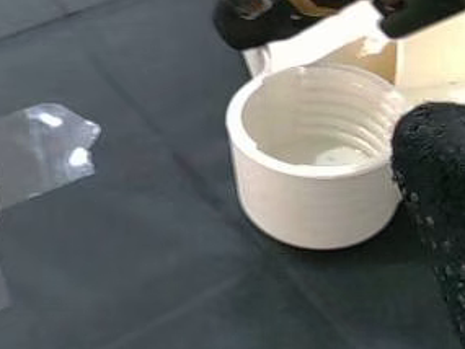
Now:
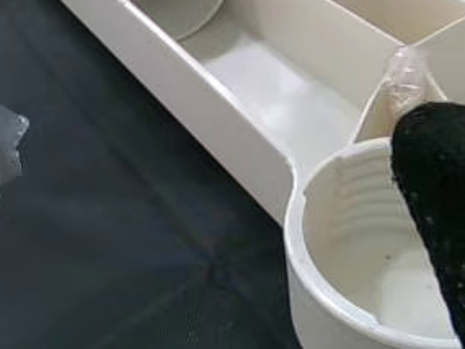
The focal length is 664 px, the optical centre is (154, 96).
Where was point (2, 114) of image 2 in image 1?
[75, 121]
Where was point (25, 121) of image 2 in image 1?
[96, 127]
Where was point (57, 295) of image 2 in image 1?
[129, 275]
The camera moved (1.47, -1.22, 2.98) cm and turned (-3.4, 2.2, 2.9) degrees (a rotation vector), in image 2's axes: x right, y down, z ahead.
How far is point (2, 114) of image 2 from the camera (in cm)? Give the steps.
Same point in image 1: (75, 121)
Lens distortion: small
Corrected for the turn = (75, 121) rotated by (3.4, -2.2, -2.9) degrees = (49, 86)
Parallax in x = 49 - 2 = 47 px
Pixels from centre = 49 - 154 = -105 px
Depth = (focal length · move right - pixels from centre · move ahead) / parallax = (664 · 1.47 - (-105) · 2.98) / 47 = (976.08 - (-312.9)) / 47 = 1288.98 / 47 = 27.4 cm
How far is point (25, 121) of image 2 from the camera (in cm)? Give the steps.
Same point in image 1: (96, 127)
Lens distortion: small
Corrected for the turn = (96, 127) rotated by (3.4, -2.2, -2.9) degrees = (71, 91)
Parallax in x = 71 - 25 = 46 px
Pixels from centre = 71 - 154 = -83 px
Depth = (focal length · move right - pixels from centre · move ahead) / parallax = (664 · 1.47 - (-83) · 2.98) / 46 = (976.08 - (-247.34)) / 46 = 1223.42 / 46 = 26.6 cm
